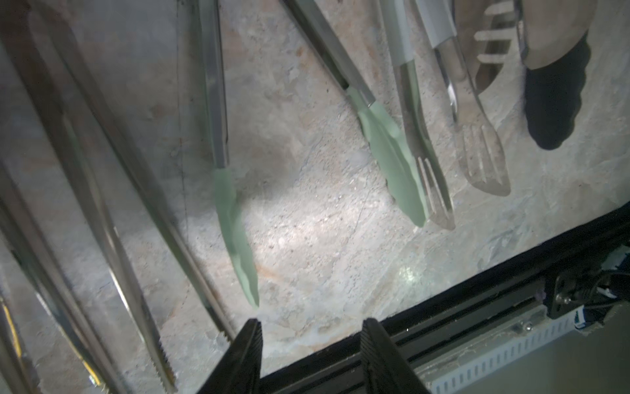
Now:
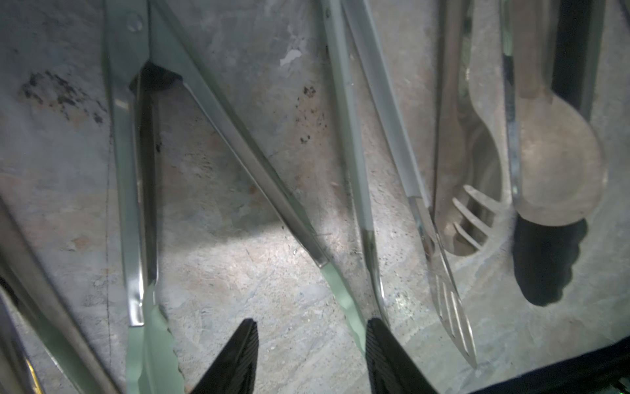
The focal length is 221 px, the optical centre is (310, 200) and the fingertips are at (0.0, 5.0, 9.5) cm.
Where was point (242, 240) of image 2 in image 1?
[294, 104]
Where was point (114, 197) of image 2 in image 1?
[183, 63]
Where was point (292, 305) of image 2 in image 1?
[340, 173]
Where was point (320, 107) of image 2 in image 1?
out of view
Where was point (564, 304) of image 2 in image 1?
[573, 167]
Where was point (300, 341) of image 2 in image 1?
[349, 212]
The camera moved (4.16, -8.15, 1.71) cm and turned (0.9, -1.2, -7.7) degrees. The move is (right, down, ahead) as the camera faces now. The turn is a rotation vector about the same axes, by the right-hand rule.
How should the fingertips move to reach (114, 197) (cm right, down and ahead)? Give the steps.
Match in image 1: (183, 63)
Lens distortion: small
Without the rotation = (183, 63) rotated by (-0.9, 1.2, 7.7) degrees = (209, 54)
Shift in y = 54 − 197 = -143 px
Pixels from centre = 54 − 200 = -146 px
Depth = (focal length × move down − pixels from centre × move ahead) / shift = (221 × (-8.15) − (-146) × 1.71) / (-143) = (-1801.15 − (-249.66)) / (-143) = -1551.49 / (-143) = 10.8 cm
Right of the camera = (x − centre x) × depth / focal length = (114 − 310) × 10.8 / 221 = -9.6 cm
Down from the camera = (y − centre y) × depth / focal length = (197 − 200) × 10.8 / 221 = -0.1 cm
Offset = (right, down, depth) − fingertips = (-9.6, -0.1, 10.8) − (0.0, 5.0, 9.5) = (-9.6, -5.1, 1.3) cm
Between the fingers? no
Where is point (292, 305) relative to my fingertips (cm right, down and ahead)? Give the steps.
Match in image 1: (340, 173)
Lens distortion: small
Without the rotation = (340, 173) rotated by (-0.9, 1.2, 7.7) degrees = (348, 181)
Shift in y = 181 − 305 = -124 px
Pixels from centre = 181 − 200 = -19 px
Depth = (focal length × move down − pixels from centre × move ahead) / shift = (221 × (-8.15) − (-19) × 1.71) / (-124) = (-1801.15 − (-32.49)) / (-124) = -1768.66 / (-124) = 14.3 cm
Right of the camera ≈ -1.2 cm
Down from the camera ≈ 6.4 cm
Offset = (right, down, depth) − fingertips = (-1.2, 6.4, 14.3) − (0.0, 5.0, 9.5) = (-1.2, 1.4, 4.8) cm
Between the fingers? no
